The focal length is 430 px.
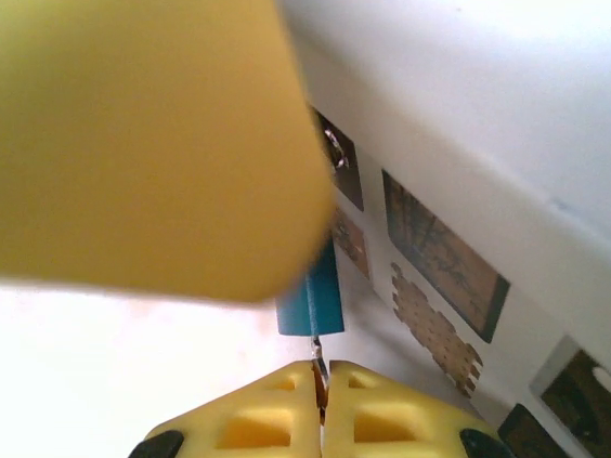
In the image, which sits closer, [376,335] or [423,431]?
[423,431]

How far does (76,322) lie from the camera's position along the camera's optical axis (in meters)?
0.143

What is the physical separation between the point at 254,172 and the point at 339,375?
56 mm

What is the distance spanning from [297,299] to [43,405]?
9.4 centimetres

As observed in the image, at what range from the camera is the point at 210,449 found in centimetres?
6.0

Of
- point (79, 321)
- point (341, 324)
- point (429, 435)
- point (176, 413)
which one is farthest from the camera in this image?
point (79, 321)

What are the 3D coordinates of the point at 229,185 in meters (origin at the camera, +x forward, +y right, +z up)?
(0.038, -0.007, 0.004)

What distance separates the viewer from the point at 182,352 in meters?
0.129

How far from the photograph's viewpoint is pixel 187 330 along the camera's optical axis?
13.3 centimetres

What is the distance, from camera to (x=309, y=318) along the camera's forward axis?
0.086 metres

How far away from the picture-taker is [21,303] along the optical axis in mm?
153

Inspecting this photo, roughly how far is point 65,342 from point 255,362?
66mm

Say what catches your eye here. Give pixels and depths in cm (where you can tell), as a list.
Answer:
- slim metal key (319, 355)
- tiny blue padlock (314, 298): 8.6 cm

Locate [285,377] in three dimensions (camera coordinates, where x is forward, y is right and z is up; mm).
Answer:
(83, -4, -29)

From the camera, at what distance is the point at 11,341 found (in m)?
0.144

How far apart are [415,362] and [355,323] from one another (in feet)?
0.064

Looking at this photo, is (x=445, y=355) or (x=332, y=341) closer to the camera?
(x=445, y=355)

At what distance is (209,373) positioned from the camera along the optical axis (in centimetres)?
12.3
